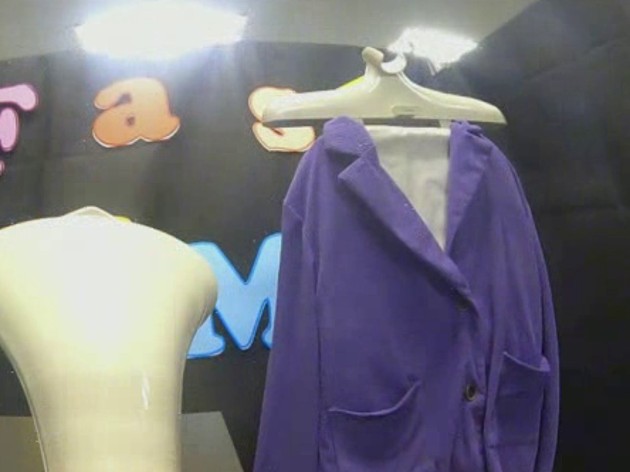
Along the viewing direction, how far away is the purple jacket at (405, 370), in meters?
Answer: Approx. 0.561 m
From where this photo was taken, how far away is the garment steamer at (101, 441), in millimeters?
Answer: Approx. 102 mm
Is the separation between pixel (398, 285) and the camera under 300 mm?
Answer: No
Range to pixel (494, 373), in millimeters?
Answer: Approx. 558 mm
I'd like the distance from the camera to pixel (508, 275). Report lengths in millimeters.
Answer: Approx. 609 mm
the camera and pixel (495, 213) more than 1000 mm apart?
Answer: No
